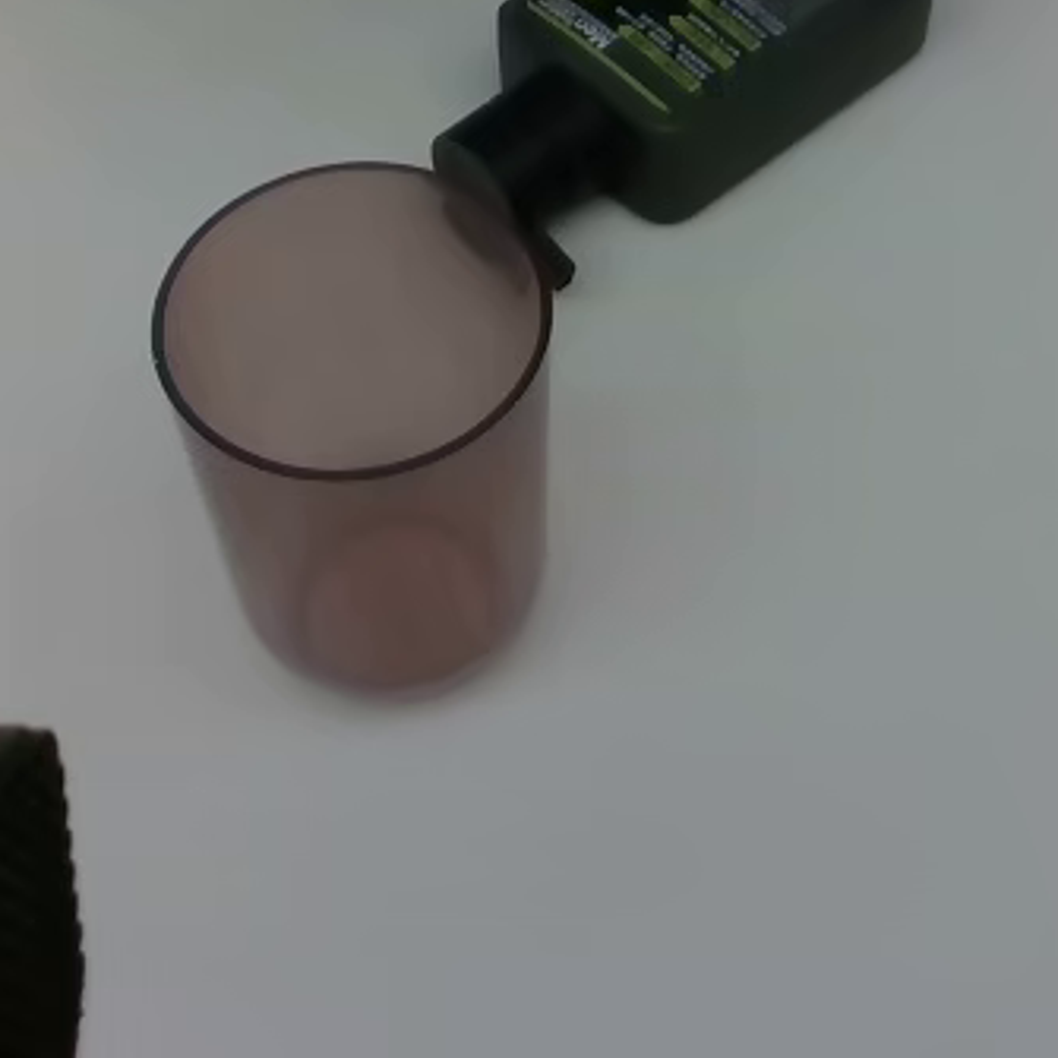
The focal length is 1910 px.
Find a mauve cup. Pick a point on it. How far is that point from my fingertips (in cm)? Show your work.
Where the fingertips would meet: pixel (660, 781), depth ≈ 12.4 cm
Mauve cup: pixel (355, 317), depth ≈ 37.5 cm
Ahead = object depth - fingertip depth = 37.5 - 12.4 = 25.1 cm
Right of the fingertips ≈ -5.3 cm
Down from the fingertips ≈ -3.0 cm
Distance = √(ahead² + right² + down²) = √(25.1² + (-5.3)² + (-3.0)²) = 25.8 cm
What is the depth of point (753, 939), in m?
0.362
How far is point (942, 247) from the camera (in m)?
0.469
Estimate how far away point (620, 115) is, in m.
0.446
